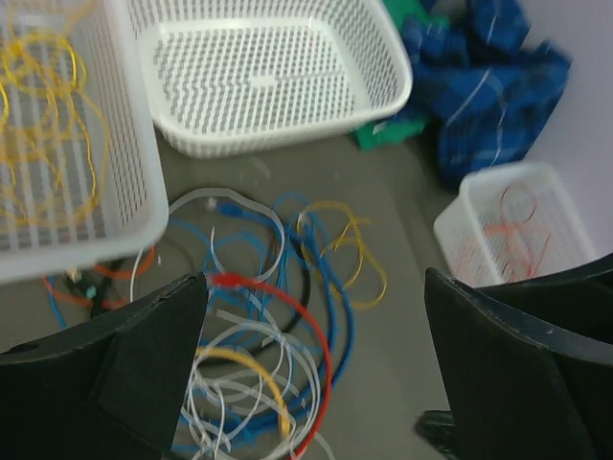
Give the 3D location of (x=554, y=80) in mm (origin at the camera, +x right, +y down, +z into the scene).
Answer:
(357, -220, 544)

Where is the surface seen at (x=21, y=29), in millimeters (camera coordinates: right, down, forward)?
(-318, -221, 407)

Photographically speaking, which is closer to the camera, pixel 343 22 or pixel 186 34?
pixel 186 34

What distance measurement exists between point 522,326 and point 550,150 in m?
0.691

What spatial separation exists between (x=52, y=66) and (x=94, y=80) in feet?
0.152

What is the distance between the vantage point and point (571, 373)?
0.063 m

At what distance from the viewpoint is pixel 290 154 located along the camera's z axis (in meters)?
0.530

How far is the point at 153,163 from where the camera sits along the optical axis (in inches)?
12.98

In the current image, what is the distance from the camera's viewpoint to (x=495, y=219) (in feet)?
2.257

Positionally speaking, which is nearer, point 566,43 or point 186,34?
point 186,34

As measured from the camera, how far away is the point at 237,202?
0.467 meters

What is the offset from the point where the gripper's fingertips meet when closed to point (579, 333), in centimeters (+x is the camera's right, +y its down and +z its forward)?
(14.7, 3.7, 5.5)

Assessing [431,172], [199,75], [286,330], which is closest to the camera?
[286,330]

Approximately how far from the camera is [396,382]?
492 mm

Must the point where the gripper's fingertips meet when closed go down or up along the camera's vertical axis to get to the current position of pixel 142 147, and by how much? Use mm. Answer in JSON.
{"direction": "up", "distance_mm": 94}

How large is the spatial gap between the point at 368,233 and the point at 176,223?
267mm

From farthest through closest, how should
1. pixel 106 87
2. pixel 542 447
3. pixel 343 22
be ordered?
pixel 343 22 → pixel 106 87 → pixel 542 447

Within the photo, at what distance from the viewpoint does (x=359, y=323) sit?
0.495m

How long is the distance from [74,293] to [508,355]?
38.8 cm

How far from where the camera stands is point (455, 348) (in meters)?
0.116

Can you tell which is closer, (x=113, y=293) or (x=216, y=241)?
(x=113, y=293)

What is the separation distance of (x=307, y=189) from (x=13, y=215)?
0.330 m

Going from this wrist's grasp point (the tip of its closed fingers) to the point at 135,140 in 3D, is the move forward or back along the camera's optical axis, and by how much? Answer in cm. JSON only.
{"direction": "forward", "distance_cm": 18.9}

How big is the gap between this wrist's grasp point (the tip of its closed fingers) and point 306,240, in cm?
34.4

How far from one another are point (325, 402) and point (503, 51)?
57.0 centimetres

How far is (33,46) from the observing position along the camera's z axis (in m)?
0.404

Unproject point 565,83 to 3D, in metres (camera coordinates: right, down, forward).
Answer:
(0.387, -0.224, 0.564)
